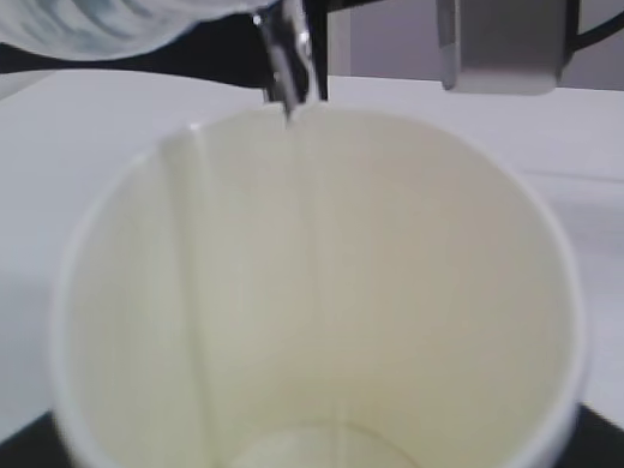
deeper object, the spot at (45,217) vs the spot at (589,108): spot at (589,108)
range to the spot at (399,66) (centimeters): 167.2
camera-nearest of the spot at (81,148) and the spot at (21,306): spot at (21,306)
